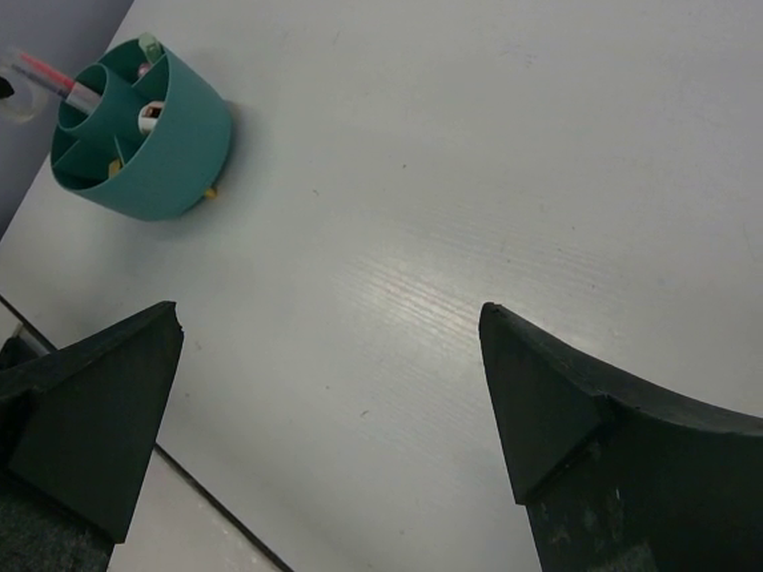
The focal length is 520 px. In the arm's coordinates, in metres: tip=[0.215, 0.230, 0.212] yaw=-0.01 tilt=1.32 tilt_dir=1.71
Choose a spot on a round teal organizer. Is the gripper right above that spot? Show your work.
Round teal organizer: at (169, 166)
Spot straight below the gripper: (507, 398)
Offset right in the picture ≈ -0.231 m
Offset up in the picture ≈ 0.188 m
Picture right, in the arm's axes = (cos(yaw), sin(yaw)) = (cos(-0.01), sin(-0.01)) = (1.000, -0.010)
Picture up, in the arm's axes = (-sin(yaw), cos(yaw)) = (0.010, 1.000)
Move = offset right · picture right + offset up · picture up = -0.231 · (1.000, -0.010) + 0.188 · (0.010, 1.000) = (-0.229, 0.190) m
New position = tip + move = (0.215, 0.230) + (-0.229, 0.190) = (-0.014, 0.420) m
Length of the move = √((-0.229)² + 0.190²) = 0.298 m
Lined up (within 0.02 m)? 0.298 ≥ 0.02, so no
